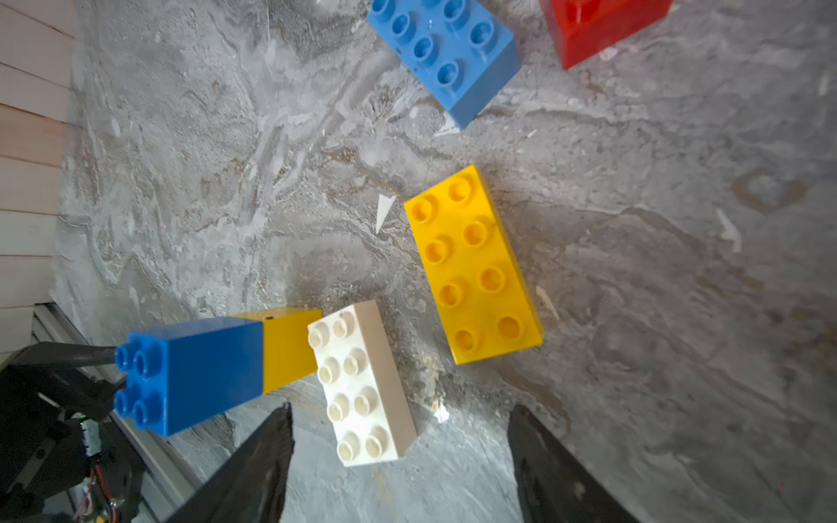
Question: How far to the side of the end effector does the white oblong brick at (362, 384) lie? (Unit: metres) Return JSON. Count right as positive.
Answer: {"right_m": -0.02}

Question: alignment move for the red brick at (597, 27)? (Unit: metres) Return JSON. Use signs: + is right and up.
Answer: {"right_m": 0.06, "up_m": 0.11}

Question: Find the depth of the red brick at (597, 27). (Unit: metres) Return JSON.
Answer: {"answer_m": 0.09}

